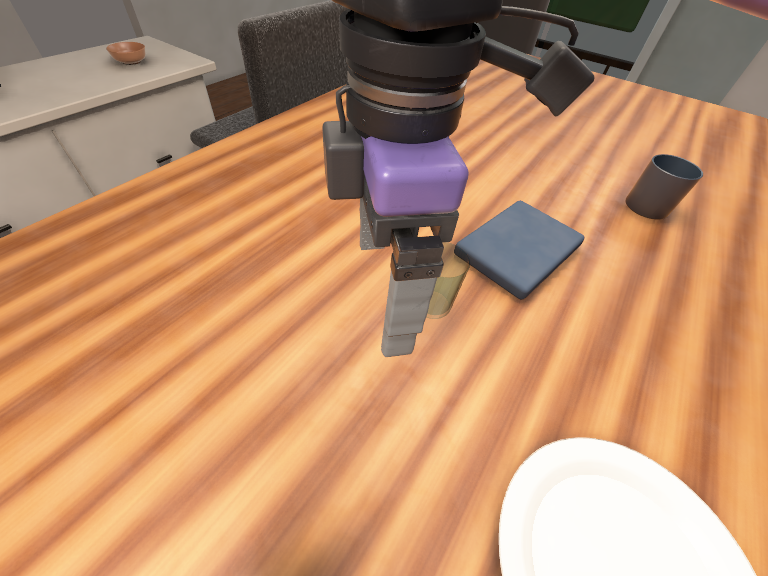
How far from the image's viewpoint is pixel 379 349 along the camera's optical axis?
0.480 meters

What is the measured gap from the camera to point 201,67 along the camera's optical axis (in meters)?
1.318

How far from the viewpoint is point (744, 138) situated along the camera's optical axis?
100.2cm

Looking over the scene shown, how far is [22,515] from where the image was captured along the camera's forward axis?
33.6 centimetres

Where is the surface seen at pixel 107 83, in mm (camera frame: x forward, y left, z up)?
(1163, 900, 666)

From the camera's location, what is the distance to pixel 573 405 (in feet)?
1.466

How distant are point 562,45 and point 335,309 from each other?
1.336 feet

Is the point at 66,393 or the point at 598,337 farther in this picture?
the point at 598,337

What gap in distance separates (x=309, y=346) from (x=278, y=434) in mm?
116

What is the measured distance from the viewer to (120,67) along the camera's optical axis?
1.253 meters

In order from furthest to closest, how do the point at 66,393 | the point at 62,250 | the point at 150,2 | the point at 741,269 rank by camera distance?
1. the point at 150,2
2. the point at 741,269
3. the point at 62,250
4. the point at 66,393

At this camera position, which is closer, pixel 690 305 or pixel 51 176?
pixel 690 305

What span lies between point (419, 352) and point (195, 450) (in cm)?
28.2

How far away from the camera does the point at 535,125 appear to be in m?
0.963

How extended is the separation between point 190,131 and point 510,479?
1614mm

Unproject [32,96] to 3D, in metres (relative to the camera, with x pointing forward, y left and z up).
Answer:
(1.070, 1.053, 0.574)

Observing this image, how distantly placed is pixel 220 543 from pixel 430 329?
0.331 m

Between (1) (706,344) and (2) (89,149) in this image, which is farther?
(2) (89,149)

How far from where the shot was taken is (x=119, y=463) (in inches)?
14.57

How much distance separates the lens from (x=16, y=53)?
1.911 m

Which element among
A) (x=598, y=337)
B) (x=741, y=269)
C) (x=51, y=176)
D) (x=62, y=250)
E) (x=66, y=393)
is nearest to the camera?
(x=66, y=393)

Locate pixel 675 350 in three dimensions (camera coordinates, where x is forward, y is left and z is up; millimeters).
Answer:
(512, -418, -90)

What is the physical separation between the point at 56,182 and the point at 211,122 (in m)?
0.590
